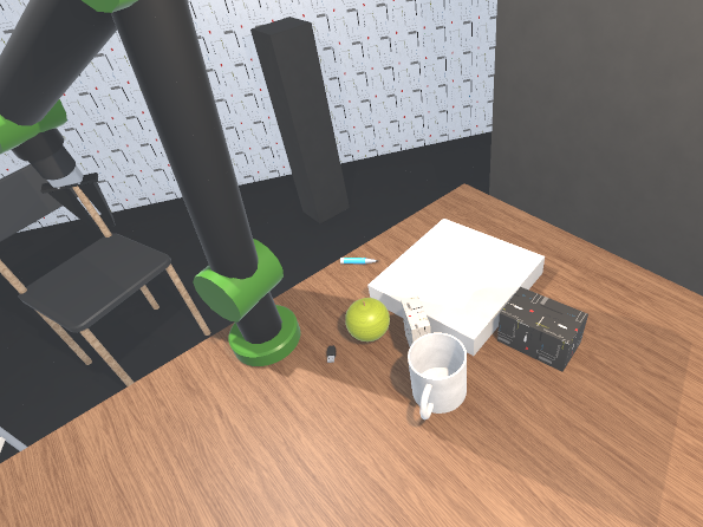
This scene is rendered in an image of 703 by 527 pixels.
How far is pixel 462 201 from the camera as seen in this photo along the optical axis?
1.130 meters

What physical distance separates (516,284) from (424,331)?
0.219 m

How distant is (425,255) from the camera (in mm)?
933

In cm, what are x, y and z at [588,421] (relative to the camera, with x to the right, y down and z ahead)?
(35.5, 23.5, 65.8)

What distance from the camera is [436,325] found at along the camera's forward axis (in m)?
0.810

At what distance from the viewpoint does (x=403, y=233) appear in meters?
1.074

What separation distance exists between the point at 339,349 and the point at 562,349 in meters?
0.382

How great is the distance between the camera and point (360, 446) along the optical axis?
0.698m

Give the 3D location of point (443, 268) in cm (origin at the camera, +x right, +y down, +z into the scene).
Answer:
(18.0, 1.0, 89.5)

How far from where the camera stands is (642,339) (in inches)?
29.38

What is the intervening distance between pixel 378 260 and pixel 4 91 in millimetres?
645

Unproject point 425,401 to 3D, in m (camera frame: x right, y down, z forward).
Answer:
(0.107, 0.197, 0.653)

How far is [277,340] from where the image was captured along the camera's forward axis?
33.19 inches

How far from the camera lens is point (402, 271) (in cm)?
91.0

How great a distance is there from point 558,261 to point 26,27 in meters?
0.889

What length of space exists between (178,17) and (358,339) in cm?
53.7

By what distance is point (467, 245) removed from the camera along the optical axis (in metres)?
0.936
